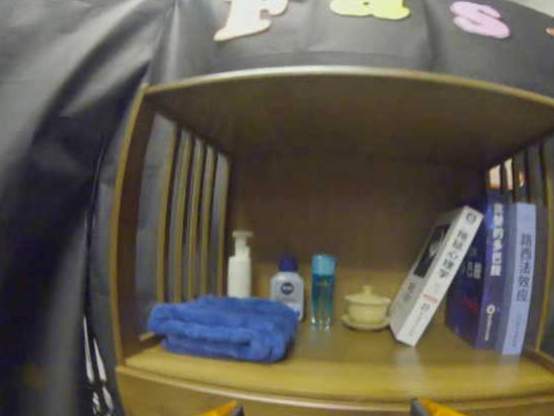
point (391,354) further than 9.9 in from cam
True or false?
true
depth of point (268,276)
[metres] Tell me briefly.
The z-distance from the camera to point (268,276) is 0.655 m.
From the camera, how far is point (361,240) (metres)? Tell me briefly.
From where the picture was taken, point (361,240) is about 0.631 m away.
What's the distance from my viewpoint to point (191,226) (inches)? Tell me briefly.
Point (191,226) is at a depth of 21.2 in.
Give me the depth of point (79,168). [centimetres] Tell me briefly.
Point (79,168) has a depth from the camera of 71.2 cm.
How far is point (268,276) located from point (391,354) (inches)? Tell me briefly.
In the real scene, point (268,276) and point (391,354) are separated by 13.1 in, point to point.
